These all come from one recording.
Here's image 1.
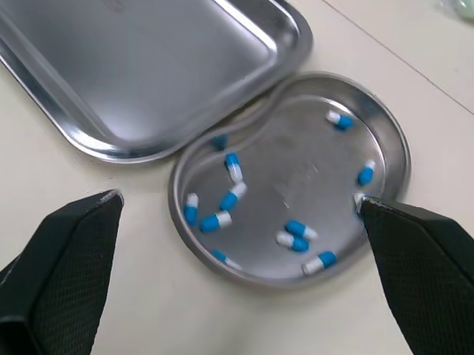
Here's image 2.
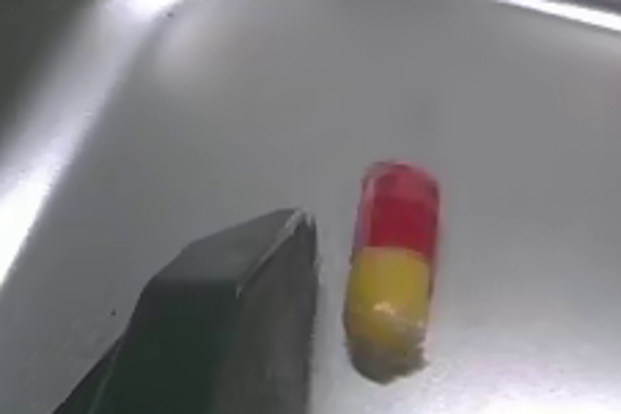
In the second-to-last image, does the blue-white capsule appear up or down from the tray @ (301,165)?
Down
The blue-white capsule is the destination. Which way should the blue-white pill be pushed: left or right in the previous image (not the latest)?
Right
